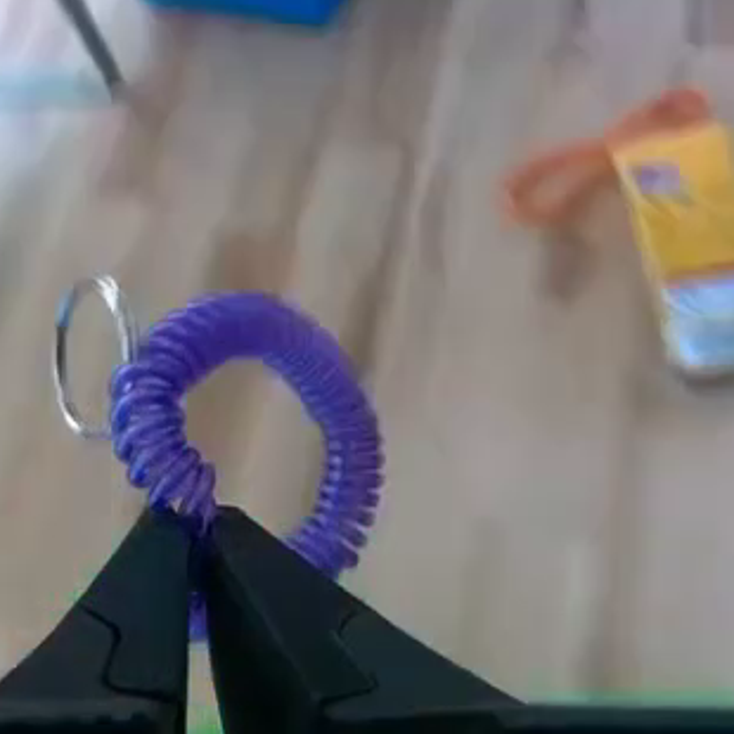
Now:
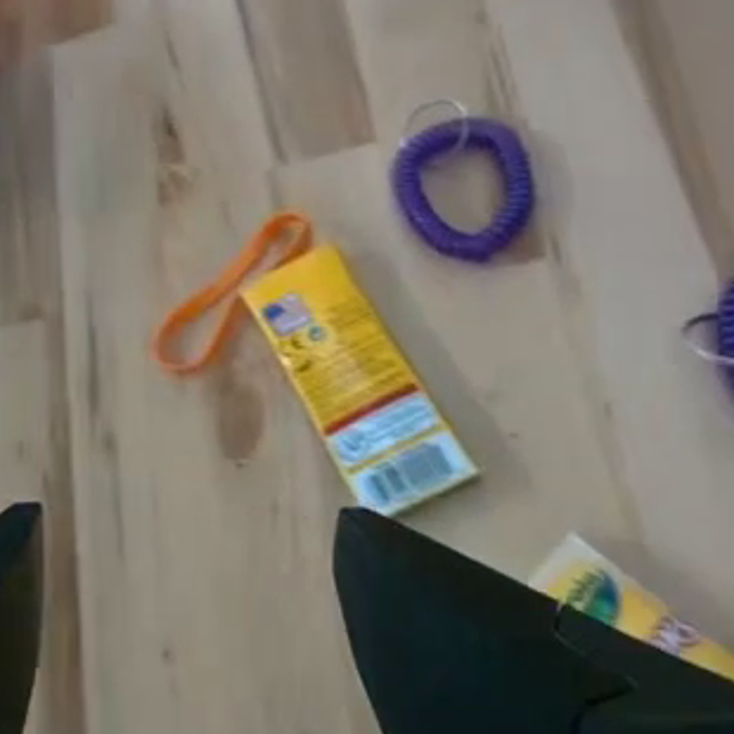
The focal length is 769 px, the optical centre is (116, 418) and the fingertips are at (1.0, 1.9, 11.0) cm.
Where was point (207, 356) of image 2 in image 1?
[558, 204]
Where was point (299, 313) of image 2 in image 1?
[672, 180]
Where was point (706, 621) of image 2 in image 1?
out of view
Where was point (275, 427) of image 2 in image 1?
[605, 279]
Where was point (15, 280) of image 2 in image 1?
[384, 107]
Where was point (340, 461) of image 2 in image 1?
[670, 314]
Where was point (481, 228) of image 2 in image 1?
out of view
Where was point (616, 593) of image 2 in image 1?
out of view
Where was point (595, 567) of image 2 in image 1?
out of view
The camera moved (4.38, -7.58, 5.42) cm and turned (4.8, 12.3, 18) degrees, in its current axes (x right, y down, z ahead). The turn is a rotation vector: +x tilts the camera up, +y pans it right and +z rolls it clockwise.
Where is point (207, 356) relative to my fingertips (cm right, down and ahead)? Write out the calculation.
In image 1: (558, 204)
Lens distortion: small
Without the rotation = (558, 204) rotated by (-4.8, -12.3, -18) degrees = (288, 197)
Parallax in y = 197 − 356 = -159 px
Pixels from centre = 197 − 418 = -221 px
Depth = (focal length × move down − pixels from centre × move ahead) / parallax = (769 × (-7.58) − (-221) × 5.42) / (-159) = (-5829.02 − (-1197.82)) / (-159) = -4631.2 / (-159) = 29.1 cm
Right of the camera = (x − centre x) × depth / focal length = (207 − 116) × 29.1 / 769 = 3.4 cm
Down from the camera = (y − centre y) × depth / focal length = (356 − 418) × 29.1 / 769 = -2.3 cm
From the fingertips = (right, down, depth) − fingertips = (3.4, -2.3, 29.1) − (1.0, 1.9, 11.0) = (2.4, -4.2, 18.1) cm
Would the fingertips close on that exact spot? no
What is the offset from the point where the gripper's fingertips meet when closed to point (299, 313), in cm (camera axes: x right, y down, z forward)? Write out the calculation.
In image 1: (672, 180)
Lens distortion: small
Without the rotation = (672, 180) rotated by (-4.8, -12.3, -18) degrees = (369, 155)
Parallax in y = 155 − 313 = -158 px
Pixels from centre = 155 − 418 = -263 px
Depth = (focal length × move down − pixels from centre × move ahead) / parallax = (769 × (-7.58) − (-263) × 5.42) / (-158) = (-5829.02 − (-1425.46)) / (-158) = -4403.56 / (-158) = 27.9 cm
Right of the camera = (x − centre x) × depth / focal length = (299 − 116) × 27.9 / 769 = 6.6 cm
Down from the camera = (y − centre y) × depth / focal length = (313 − 418) × 27.9 / 769 = -3.8 cm
From the fingertips = (right, down, depth) − fingertips = (6.6, -3.8, 27.9) − (1.0, 1.9, 11.0) = (5.6, -5.7, 16.9) cm
Would the fingertips close on that exact spot? no
